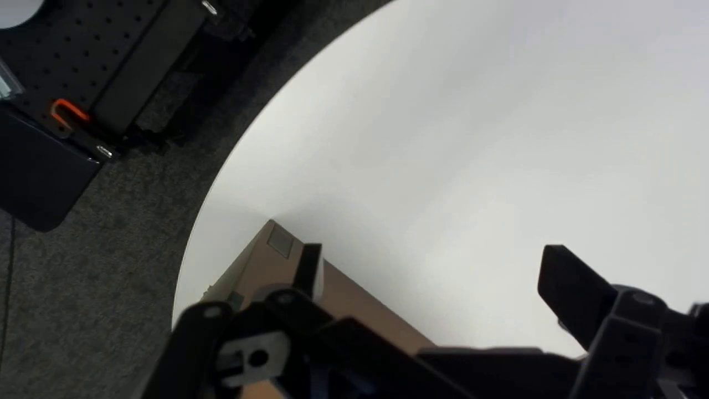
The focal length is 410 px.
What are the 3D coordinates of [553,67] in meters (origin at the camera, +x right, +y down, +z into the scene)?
(0.279, -0.191, 0.578)

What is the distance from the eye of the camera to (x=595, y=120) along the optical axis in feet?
1.975

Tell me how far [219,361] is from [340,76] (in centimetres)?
53.2

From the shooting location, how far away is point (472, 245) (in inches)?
25.97

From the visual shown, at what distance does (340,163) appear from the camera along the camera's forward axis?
2.024 feet

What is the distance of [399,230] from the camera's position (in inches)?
25.62

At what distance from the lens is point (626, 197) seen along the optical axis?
2.101 ft

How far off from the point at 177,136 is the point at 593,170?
1233mm

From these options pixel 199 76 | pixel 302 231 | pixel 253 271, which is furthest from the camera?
pixel 199 76

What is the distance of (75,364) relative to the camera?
159.1 cm

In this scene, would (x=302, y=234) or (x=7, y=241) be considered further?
(x=7, y=241)

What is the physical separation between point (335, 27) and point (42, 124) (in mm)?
925

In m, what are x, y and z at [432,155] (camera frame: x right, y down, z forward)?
(0.113, -0.070, 0.613)

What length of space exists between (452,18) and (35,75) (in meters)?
0.567

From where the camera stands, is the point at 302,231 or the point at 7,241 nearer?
the point at 302,231

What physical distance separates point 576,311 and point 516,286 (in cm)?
59.2

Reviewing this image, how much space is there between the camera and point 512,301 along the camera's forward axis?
691 millimetres

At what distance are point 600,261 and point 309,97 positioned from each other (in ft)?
1.769

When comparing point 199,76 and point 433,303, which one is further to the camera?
point 199,76

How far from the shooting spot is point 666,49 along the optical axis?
57.5cm

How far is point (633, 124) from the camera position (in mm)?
606

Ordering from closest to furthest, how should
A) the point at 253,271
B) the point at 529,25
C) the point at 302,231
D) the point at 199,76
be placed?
the point at 253,271 < the point at 529,25 < the point at 302,231 < the point at 199,76

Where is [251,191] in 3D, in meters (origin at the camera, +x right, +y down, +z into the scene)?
(-0.163, -0.017, 0.630)
